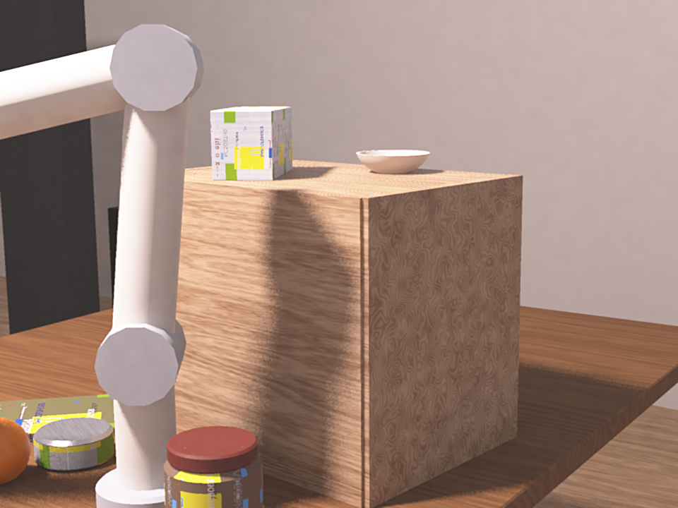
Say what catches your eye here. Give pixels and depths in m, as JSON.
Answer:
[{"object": "can", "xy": [73, 444], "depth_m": 1.075}, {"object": "box", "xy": [251, 143], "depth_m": 1.088}]

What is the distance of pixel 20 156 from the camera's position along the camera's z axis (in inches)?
137.10

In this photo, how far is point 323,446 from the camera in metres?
1.01

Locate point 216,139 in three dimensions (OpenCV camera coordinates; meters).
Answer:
(-0.131, -0.123, 1.092)

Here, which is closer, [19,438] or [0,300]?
[19,438]

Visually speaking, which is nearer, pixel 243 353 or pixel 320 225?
pixel 320 225

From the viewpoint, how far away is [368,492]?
98.3cm

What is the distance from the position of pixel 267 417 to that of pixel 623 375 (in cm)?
58.7

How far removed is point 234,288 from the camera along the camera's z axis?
3.503ft

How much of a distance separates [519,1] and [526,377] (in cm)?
236.1

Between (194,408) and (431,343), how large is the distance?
290 millimetres

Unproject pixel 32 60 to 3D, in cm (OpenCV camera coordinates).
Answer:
(-101.7, -64.3, 337.7)

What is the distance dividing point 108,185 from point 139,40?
4259 millimetres

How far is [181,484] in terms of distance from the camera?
2.664ft

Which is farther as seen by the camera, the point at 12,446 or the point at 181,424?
the point at 181,424

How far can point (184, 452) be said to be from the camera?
2.677 feet

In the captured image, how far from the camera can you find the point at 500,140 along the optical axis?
3.62 m

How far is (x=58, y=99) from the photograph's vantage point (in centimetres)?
88.2
